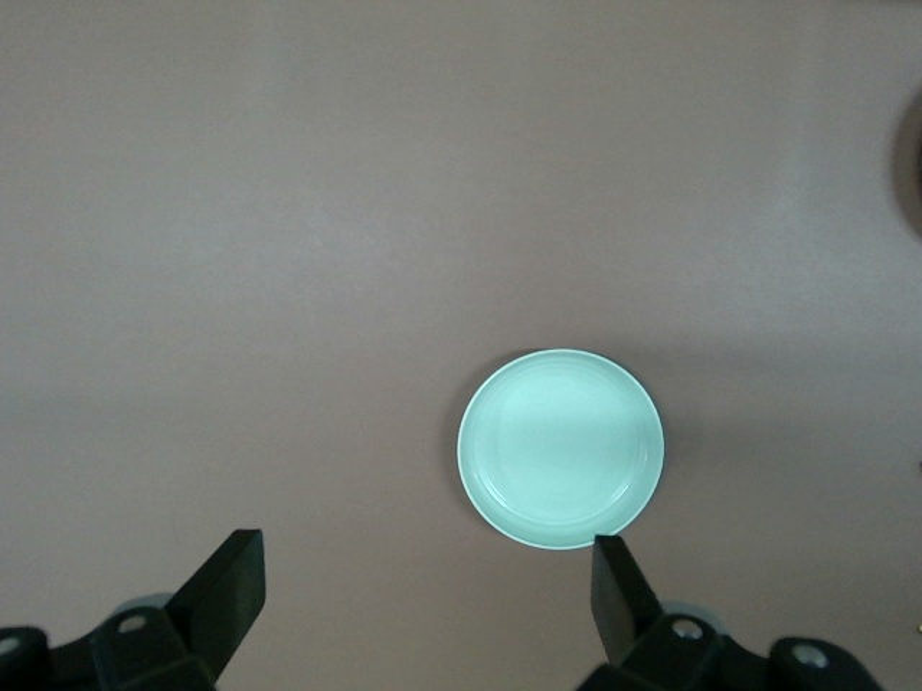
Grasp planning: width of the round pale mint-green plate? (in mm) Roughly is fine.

198 mm.

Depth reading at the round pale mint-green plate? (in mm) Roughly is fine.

561 mm.

